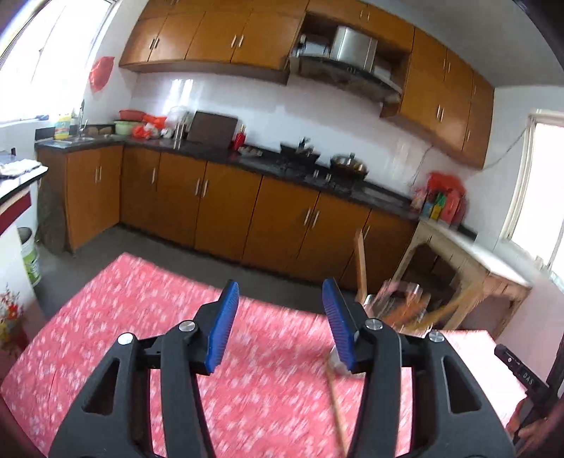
Depth estimate for the spot at (x=392, y=206), please. Reply in plain English.
Close to 1.53 metres.

What is the distance between the camera and the spot at (x=427, y=109)? Reply in plain English.
1.24 metres from the camera.

Would you say the spot at (x=264, y=389) is behind the spot at (x=241, y=288), depth-wise, from the camera's view?
no

how far between the spot at (x=392, y=206) and the spot at (x=123, y=188)
Reply in plain English.
My estimate is 2.13 metres.

Give me the depth of the spot at (x=182, y=62). Reply in plain English.
1.24 metres or so.

Depth to the spot at (x=123, y=188), please. Reply in plain English.
I'd say 1.39 metres.

